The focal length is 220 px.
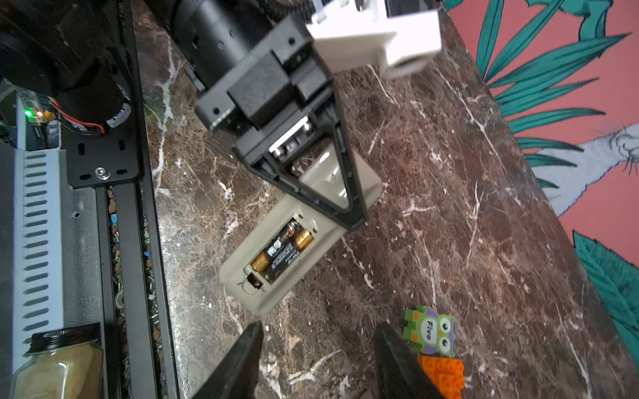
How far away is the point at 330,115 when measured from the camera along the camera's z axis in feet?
0.422

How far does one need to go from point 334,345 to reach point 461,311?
21.0 cm

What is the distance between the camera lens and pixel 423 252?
359mm

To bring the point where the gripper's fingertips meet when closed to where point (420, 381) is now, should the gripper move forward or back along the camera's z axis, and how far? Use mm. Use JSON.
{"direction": "back", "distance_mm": 32}

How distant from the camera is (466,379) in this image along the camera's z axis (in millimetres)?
317

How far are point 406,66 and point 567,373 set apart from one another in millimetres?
533

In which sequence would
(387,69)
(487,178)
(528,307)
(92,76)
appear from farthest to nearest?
1. (487,178)
2. (528,307)
3. (92,76)
4. (387,69)

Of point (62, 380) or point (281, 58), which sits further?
point (62, 380)

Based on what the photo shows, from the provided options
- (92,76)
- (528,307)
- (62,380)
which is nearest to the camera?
(62,380)

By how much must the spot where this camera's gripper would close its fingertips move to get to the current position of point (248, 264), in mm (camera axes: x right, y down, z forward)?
(-47, -12, 65)

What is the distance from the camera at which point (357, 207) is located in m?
0.147

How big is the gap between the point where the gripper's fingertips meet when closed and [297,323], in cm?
20.8

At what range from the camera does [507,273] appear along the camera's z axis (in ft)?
1.281

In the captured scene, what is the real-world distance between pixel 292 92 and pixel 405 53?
0.243 feet

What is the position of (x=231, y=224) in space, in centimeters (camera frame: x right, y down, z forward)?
(-11.2, 2.3, 29.6)

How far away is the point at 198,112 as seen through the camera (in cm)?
10.6

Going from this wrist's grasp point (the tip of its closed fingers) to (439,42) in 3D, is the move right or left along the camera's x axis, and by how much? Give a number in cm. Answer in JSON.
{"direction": "right", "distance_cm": 7.4}

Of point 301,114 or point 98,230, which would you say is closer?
point 301,114

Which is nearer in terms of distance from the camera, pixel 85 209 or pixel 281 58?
pixel 281 58

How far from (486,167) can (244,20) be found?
0.506 metres

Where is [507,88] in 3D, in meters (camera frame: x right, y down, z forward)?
(0.457, -0.265, 0.536)

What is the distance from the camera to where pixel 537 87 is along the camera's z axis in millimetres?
488

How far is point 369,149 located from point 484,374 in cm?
36.4

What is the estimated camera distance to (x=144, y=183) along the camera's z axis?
285mm

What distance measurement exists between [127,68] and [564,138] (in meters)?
0.802

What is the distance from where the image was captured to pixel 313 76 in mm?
115

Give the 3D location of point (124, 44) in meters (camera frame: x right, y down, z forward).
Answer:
(-0.286, -0.228, 0.334)
